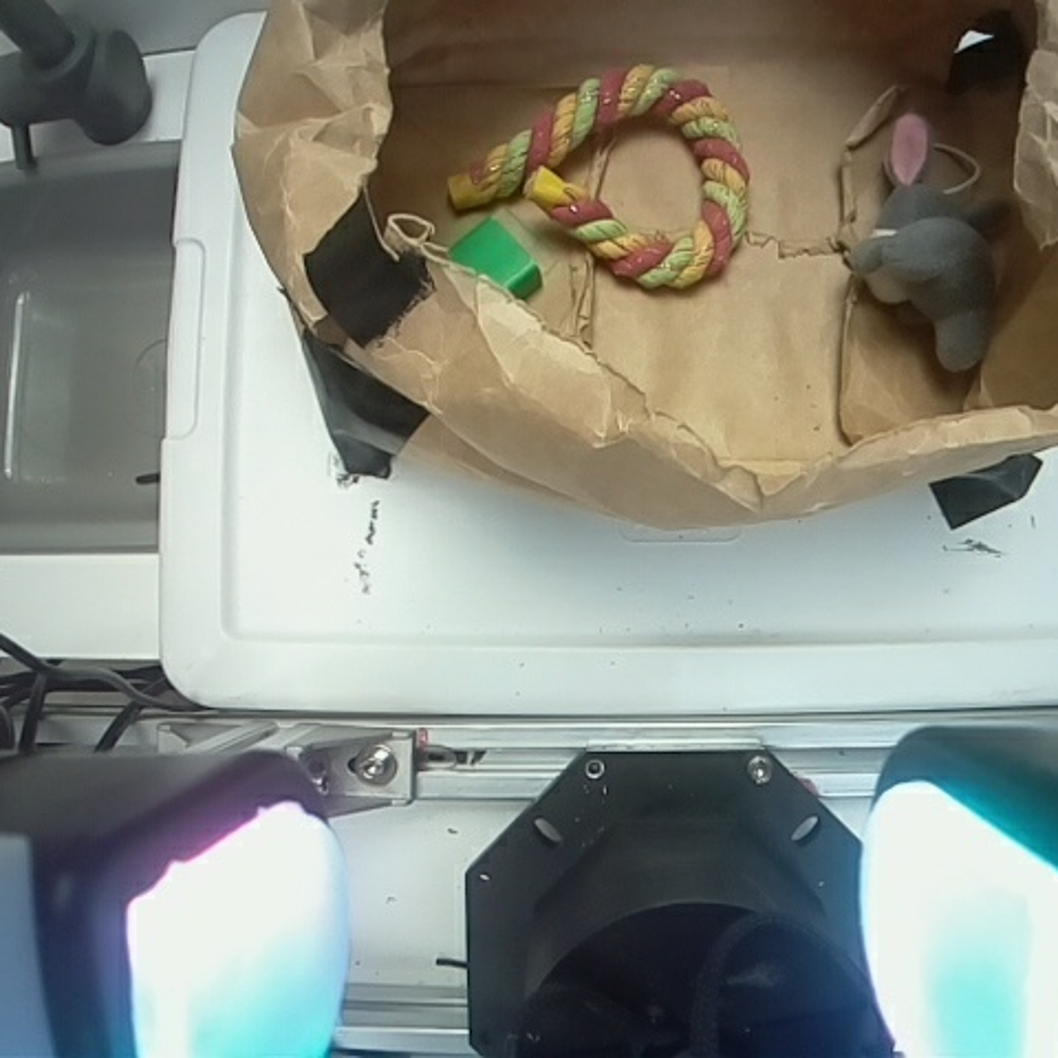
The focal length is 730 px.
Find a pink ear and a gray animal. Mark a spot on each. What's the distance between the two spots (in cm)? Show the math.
Pink ear: pixel (909, 155), depth ≈ 25.9 cm
Gray animal: pixel (924, 258), depth ≈ 23.8 cm
Offset across the image ≈ 4.8 cm
Depth offset = 25.9 - 23.8 = 2.1 cm
Total distance = sqrt(offset across the image^2 + depth offset^2) = sqrt(4.8^2 + 2.1^2) = 5.2 cm
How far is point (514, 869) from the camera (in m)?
0.262
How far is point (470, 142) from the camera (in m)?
0.287
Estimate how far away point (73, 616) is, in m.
0.299
